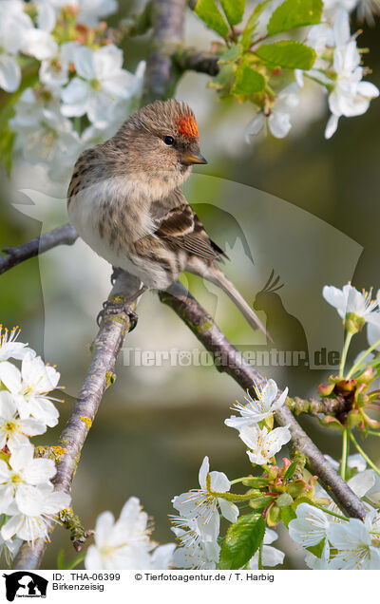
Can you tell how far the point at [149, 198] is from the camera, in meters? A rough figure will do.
0.44
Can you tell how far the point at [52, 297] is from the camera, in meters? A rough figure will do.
0.48
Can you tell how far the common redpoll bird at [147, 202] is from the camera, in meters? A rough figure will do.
0.44
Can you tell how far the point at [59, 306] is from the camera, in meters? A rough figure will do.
0.47
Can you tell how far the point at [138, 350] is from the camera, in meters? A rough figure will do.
0.42
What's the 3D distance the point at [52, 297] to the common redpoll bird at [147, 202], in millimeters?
76
